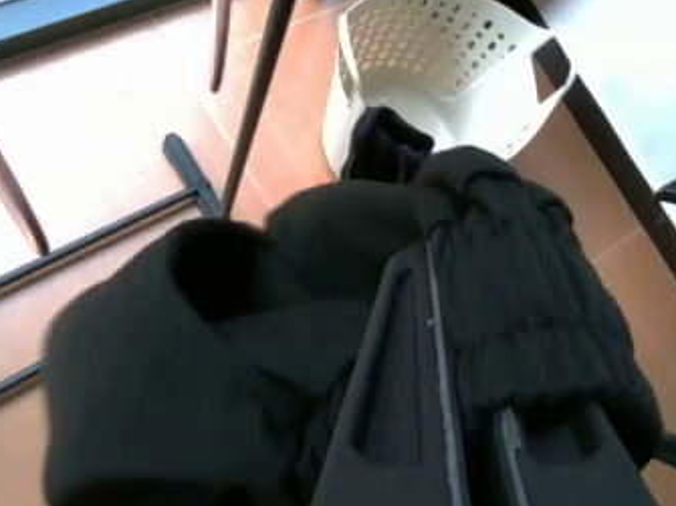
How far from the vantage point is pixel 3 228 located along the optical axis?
124.4 cm

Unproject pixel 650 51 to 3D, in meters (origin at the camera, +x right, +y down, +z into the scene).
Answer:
(0.703, -0.454, 1.440)

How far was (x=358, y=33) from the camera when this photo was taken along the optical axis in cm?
129.2

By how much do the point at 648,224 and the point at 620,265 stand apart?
0.493 feet

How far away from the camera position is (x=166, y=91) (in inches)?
55.80

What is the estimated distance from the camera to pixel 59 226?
1271mm

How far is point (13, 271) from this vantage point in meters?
1.22

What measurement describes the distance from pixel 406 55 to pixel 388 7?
200 millimetres

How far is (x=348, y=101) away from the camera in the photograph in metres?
1.16

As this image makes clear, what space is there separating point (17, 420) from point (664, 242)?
1472 mm

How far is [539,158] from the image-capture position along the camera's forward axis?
1.61 meters

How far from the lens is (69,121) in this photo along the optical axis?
1343 mm

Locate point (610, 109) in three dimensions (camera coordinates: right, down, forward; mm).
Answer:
(683, -359, 1609)

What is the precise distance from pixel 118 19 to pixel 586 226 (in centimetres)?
115.0

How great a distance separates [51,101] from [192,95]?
26.6 centimetres

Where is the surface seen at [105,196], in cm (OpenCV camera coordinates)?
(-43.9, -10.6, 131.3)

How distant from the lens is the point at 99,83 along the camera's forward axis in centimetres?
138.7

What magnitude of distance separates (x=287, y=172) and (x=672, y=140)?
2.927 ft
